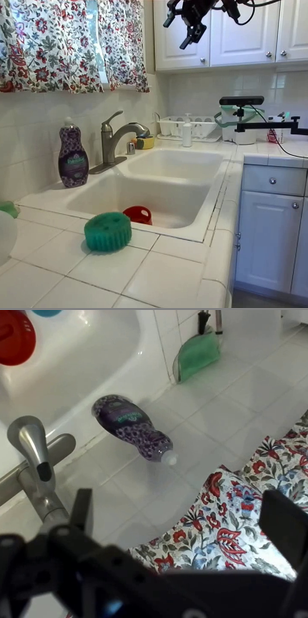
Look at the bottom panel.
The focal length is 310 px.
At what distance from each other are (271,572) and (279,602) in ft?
1.434

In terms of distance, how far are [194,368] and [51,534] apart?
76.3 centimetres

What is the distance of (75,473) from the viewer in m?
0.732

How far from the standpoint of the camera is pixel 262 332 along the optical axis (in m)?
0.823

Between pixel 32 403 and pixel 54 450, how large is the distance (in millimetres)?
127

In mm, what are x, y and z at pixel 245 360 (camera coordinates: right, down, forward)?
(222, -255, 806)

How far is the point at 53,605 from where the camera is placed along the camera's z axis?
1.874 ft

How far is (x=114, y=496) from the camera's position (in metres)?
0.671

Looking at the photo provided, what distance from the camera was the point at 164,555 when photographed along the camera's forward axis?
507mm

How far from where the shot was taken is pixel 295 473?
553 mm

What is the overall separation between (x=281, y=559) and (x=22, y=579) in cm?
44.9

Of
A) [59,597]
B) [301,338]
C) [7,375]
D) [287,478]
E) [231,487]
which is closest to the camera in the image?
[59,597]

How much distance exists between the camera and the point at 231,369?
80.0 cm

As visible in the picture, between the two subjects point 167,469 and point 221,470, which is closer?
point 221,470

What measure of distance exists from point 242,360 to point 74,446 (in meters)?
0.465

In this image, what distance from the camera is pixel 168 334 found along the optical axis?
2.396 ft

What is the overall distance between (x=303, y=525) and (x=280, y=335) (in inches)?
31.81

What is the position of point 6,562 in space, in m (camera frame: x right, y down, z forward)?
(-0.045, 0.030, 0.092)

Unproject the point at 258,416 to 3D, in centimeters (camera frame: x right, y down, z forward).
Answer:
(22.3, -10.2, 70.4)

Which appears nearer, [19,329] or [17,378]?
[19,329]

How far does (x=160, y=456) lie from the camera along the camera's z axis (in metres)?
0.595

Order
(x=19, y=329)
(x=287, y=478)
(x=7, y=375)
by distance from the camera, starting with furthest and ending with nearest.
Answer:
(x=7, y=375) → (x=19, y=329) → (x=287, y=478)

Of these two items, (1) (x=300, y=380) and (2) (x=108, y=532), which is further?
(1) (x=300, y=380)
